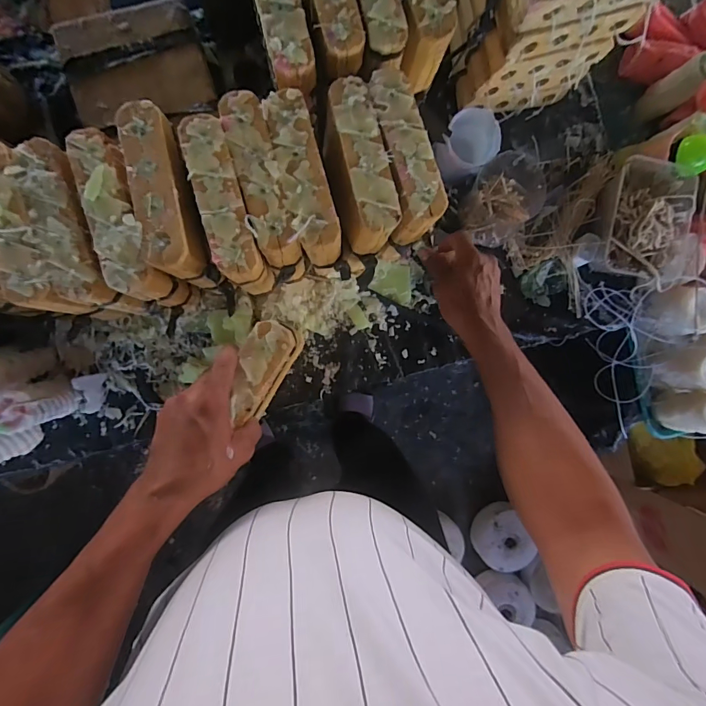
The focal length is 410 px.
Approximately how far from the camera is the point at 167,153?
1.358 ft

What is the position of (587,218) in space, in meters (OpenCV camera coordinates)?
(0.384, -0.221, 0.670)

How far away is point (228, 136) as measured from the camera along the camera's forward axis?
1.370 ft

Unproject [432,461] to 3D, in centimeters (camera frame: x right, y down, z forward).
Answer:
(28.3, 38.8, 146.1)

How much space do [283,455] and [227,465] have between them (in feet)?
3.534

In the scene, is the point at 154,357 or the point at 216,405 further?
the point at 154,357

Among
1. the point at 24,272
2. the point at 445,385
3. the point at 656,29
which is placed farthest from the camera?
the point at 445,385

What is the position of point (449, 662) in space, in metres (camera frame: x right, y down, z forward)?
(0.048, 0.152, 0.200)

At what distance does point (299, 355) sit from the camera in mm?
639

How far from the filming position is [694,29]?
2.372 feet

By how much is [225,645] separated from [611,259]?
27.53 inches

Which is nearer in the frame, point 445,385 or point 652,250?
point 652,250

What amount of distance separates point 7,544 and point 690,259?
224.6 centimetres

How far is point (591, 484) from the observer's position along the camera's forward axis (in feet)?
1.273

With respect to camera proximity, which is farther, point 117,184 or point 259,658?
point 117,184

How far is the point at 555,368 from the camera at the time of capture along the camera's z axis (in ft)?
2.996

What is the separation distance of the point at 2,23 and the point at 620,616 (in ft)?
3.659

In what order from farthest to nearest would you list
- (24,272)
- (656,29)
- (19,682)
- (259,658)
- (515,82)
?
(656,29) → (515,82) → (24,272) → (19,682) → (259,658)

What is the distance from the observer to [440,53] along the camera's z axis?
0.485 m

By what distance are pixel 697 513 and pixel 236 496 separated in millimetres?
1299

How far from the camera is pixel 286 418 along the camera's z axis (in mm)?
1428

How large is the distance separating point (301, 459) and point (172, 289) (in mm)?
1036

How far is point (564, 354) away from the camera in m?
0.871
